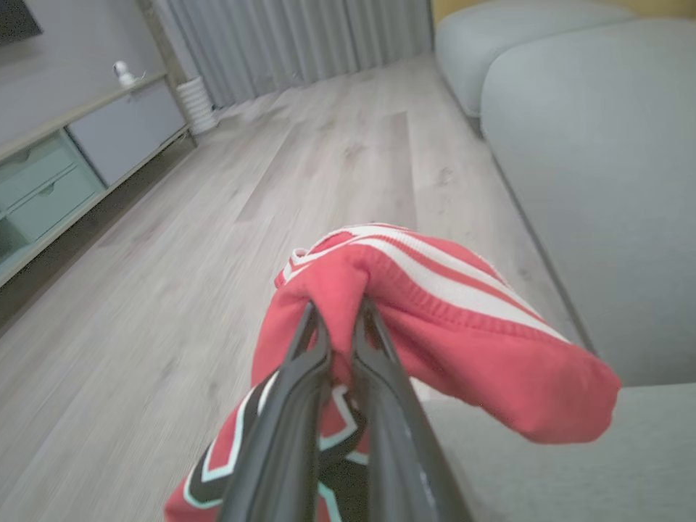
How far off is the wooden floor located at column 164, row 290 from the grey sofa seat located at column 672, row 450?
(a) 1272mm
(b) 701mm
a
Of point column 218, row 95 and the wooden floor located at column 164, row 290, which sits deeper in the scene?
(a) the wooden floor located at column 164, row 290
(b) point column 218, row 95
b
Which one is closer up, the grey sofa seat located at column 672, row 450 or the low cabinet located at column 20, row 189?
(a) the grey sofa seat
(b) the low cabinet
a
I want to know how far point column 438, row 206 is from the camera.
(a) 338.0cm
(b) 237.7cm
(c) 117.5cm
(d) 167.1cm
c
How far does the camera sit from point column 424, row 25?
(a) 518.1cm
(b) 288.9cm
b
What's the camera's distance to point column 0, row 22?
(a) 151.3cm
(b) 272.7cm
a
